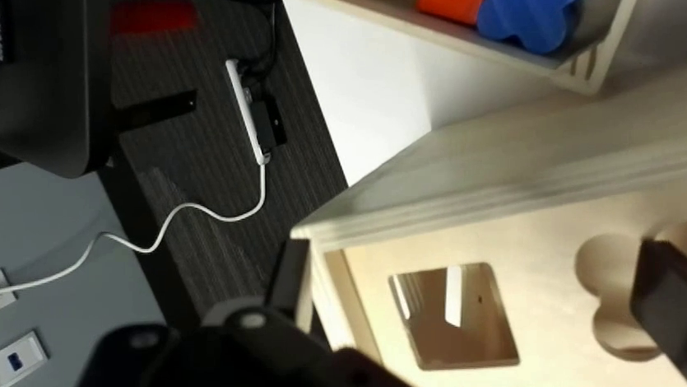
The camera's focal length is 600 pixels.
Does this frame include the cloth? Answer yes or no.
no
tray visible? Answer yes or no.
yes
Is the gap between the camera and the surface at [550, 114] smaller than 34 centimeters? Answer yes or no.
yes
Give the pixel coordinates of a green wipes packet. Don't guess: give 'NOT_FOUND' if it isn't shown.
NOT_FOUND
